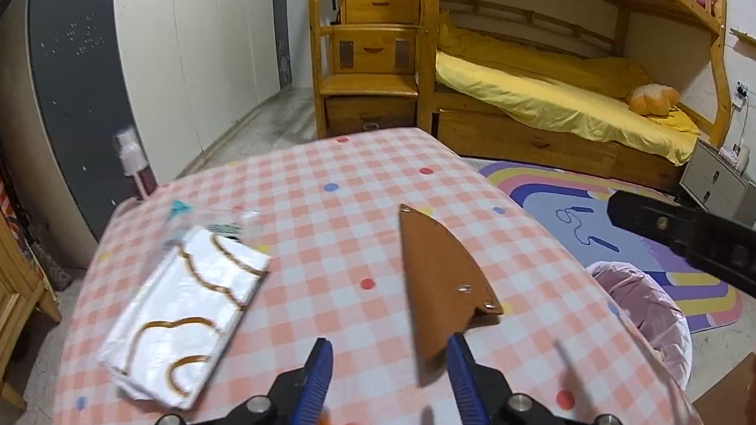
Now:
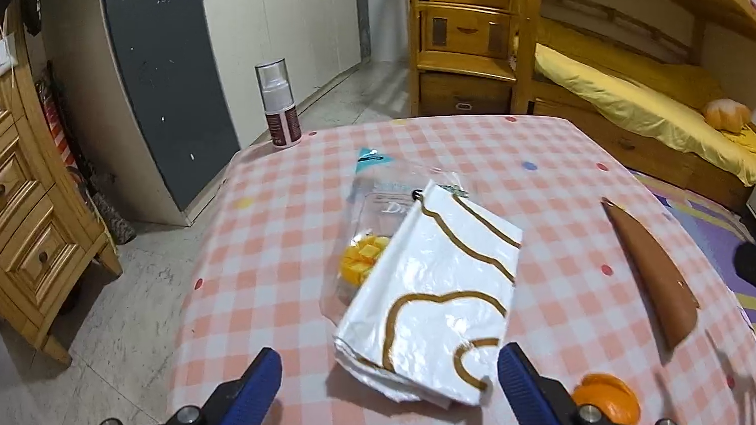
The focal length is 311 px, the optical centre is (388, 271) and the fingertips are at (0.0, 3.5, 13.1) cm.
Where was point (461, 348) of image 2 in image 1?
[176, 363]
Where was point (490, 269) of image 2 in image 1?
[220, 297]
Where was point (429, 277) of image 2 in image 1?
[168, 307]
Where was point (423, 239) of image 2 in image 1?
[173, 277]
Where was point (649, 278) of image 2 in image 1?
[414, 289]
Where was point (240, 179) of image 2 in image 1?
[108, 235]
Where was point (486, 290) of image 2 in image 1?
[210, 316]
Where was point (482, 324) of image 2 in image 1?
[199, 344]
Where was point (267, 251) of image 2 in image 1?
[107, 294]
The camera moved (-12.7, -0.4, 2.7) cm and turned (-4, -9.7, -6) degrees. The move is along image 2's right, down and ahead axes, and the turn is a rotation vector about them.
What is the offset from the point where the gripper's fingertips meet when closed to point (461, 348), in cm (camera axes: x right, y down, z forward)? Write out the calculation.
Match in image 1: (176, 363)
Lens distortion: too large to triangulate
Depth ≈ 12.8 cm
Right of the camera ≈ 3.1 cm
Down from the camera ≈ 3.3 cm
Offset = (right, down, depth) - fingertips = (3.1, 3.3, 12.8) - (0.0, 3.5, 13.1) = (3.1, -0.2, -0.3) cm
Would the fingertips close on that exact spot? maybe
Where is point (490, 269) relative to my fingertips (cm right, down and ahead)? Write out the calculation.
Match in image 1: (220, 297)
Lens distortion: too large to triangulate
Depth ≈ 15.7 cm
Right of the camera ≈ 5.3 cm
Down from the camera ≈ -0.1 cm
Offset = (right, down, depth) - fingertips = (5.3, -0.1, 15.7) - (0.0, 3.5, 13.1) = (5.3, -3.6, 2.6) cm
Would the fingertips close on that exact spot? no
